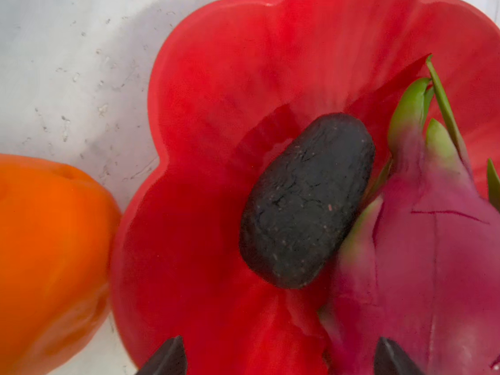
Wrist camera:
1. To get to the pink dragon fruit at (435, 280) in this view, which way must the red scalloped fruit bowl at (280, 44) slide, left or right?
right
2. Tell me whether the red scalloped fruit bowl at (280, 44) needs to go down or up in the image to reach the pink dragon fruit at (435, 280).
down
